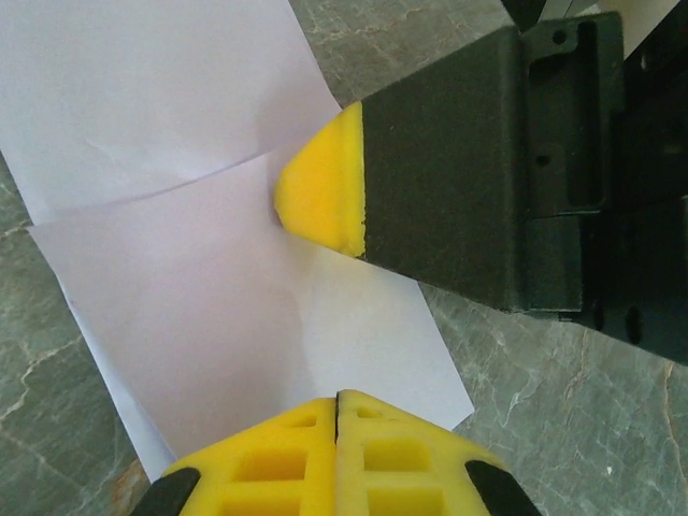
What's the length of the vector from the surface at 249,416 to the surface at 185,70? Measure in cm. The direct distance between the surface at 249,416 and the surface at 185,70 works out to 10.0 cm.
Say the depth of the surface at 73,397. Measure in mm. Seen from the camera, the surface at 73,397 lies at a depth of 92 mm.
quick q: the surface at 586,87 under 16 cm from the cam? yes
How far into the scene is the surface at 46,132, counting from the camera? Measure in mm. The depth of the surface at 46,132 is 102 mm.
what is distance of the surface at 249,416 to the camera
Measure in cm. The surface at 249,416 sits 10.8 cm from the camera.
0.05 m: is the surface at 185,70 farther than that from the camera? yes
